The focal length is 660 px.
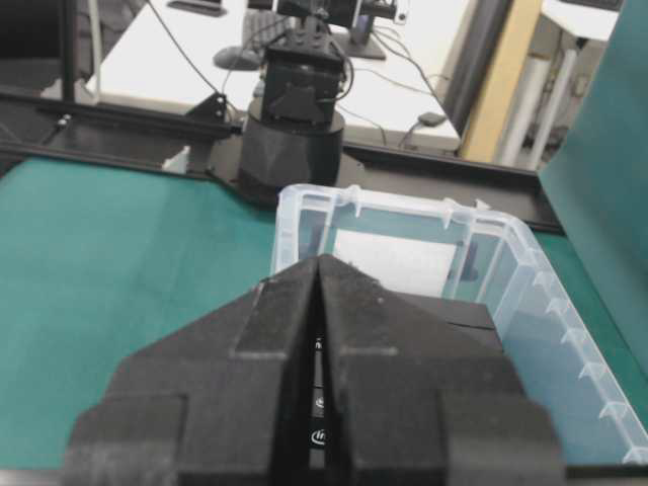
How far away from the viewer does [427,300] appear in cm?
48.0

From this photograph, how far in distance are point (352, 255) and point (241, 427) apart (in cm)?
42.8

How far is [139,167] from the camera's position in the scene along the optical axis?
0.79 meters

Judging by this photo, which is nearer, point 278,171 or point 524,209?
point 278,171

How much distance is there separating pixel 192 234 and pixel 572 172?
0.49 meters

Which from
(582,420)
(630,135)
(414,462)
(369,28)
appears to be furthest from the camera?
(369,28)

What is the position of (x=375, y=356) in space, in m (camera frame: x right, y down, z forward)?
(0.008, 0.015, 0.093)

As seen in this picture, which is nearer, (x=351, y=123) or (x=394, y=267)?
(x=394, y=267)

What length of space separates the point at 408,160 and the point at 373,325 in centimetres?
84.6

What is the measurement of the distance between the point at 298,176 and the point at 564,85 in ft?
6.82

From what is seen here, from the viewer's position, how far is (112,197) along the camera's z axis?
28.84 inches

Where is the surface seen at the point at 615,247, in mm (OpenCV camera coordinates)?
(320, -5, 714)

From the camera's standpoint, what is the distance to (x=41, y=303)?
568mm

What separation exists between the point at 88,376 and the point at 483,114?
199.7cm

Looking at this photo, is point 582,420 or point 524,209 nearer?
point 582,420

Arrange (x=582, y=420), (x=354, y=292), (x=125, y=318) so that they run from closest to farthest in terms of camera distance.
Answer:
(x=354, y=292) → (x=582, y=420) → (x=125, y=318)

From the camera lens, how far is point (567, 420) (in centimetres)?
39.7

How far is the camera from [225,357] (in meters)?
0.09

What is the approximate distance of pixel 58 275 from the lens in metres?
0.60

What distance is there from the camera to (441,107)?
4.217 feet

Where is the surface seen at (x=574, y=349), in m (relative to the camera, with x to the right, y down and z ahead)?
(0.154, 0.059, 0.398)

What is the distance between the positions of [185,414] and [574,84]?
2.85 metres

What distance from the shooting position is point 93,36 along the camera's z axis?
919 millimetres
